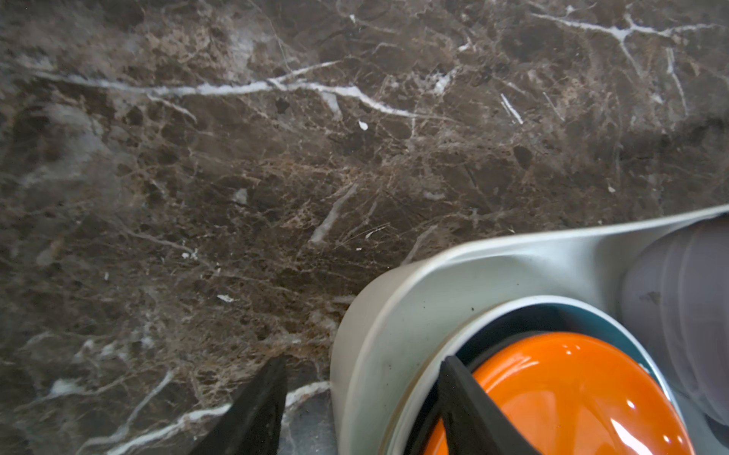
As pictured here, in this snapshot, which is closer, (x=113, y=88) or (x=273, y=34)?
(x=113, y=88)

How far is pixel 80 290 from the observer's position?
11.6cm

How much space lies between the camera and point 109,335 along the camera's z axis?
11.6 cm

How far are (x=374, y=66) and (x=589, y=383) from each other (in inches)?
7.83

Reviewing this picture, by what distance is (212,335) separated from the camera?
4.93 inches

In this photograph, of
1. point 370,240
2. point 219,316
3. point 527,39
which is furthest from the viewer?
point 527,39

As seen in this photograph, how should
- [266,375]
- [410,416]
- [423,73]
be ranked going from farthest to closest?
1. [423,73]
2. [410,416]
3. [266,375]

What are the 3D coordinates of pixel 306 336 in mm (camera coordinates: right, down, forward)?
(-29, 54, 135)

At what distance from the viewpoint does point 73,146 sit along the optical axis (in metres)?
0.12

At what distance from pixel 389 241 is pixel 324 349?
0.07 meters

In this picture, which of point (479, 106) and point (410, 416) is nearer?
point (410, 416)

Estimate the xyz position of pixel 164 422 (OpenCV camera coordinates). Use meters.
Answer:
(-0.089, 0.083, 0.116)

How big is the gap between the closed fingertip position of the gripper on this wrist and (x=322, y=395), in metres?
0.05

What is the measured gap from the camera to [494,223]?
0.571 ft

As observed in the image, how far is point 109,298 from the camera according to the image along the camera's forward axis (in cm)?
11.8

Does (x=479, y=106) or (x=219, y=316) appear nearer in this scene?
(x=219, y=316)

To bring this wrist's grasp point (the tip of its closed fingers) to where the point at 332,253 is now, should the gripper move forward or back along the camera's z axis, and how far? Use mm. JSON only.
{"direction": "forward", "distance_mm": 51}

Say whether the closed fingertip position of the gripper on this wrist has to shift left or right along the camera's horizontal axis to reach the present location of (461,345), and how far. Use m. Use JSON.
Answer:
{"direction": "right", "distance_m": 0.045}

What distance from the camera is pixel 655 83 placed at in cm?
24.1

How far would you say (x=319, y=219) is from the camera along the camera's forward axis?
146 millimetres

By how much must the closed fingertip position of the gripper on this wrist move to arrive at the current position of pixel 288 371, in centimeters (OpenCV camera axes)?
(-3.6, 1.8, 3.6)

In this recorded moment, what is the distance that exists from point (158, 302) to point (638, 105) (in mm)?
387

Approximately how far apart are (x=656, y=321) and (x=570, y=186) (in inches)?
3.72

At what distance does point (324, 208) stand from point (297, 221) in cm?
1.7

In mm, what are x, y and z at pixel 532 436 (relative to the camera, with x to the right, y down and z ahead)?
(73, 83, 109)

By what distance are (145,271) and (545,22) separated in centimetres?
33.2

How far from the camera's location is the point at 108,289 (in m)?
0.12
